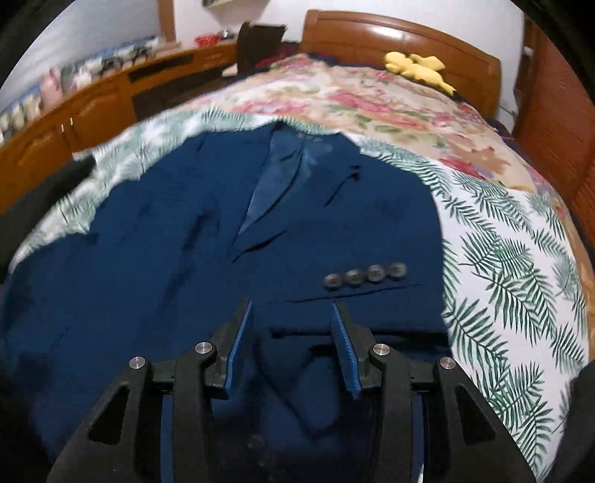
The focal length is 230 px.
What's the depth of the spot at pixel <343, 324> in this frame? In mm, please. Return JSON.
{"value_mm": 96}

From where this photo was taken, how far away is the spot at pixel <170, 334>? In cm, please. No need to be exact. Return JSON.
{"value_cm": 16}

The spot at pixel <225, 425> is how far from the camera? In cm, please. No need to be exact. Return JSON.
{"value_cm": 11}

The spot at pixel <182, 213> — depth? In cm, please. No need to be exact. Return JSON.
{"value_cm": 25}

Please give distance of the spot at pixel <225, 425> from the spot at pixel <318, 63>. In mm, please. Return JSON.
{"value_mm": 1612}

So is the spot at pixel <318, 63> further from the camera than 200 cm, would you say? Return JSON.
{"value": false}

